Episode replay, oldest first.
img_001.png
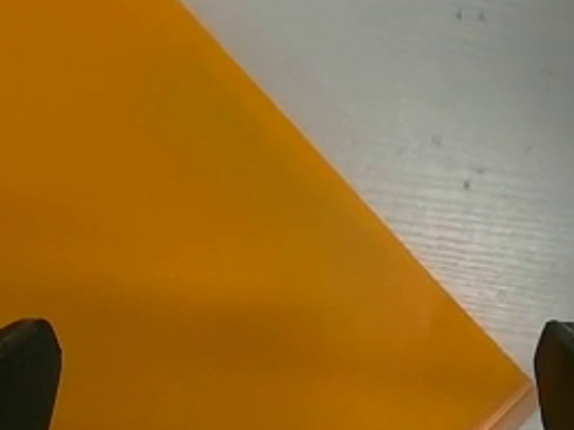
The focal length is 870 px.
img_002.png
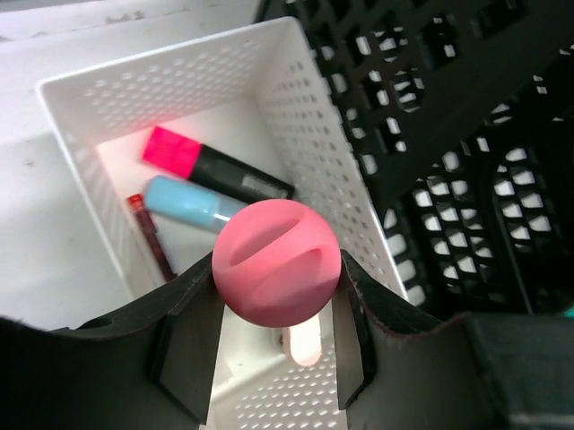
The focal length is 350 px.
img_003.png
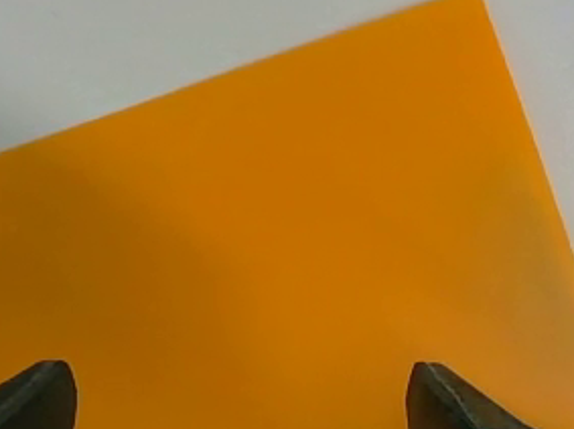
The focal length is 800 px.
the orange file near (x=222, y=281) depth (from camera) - 0.354m
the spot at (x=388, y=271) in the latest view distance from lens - 0.350m
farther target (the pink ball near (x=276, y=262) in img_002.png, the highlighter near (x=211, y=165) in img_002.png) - the highlighter
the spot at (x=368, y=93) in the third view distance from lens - 0.363m
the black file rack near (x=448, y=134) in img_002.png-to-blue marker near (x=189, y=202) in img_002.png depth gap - 0.109m
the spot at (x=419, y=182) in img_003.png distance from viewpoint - 0.355m
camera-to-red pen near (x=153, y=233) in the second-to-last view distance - 0.232m
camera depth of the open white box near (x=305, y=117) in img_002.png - 0.203m
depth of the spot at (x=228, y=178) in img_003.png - 0.361m
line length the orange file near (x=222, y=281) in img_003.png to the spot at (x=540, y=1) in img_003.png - 0.192m
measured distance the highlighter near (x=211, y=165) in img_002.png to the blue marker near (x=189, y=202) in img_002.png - 0.028m
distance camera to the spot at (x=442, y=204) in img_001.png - 0.291m
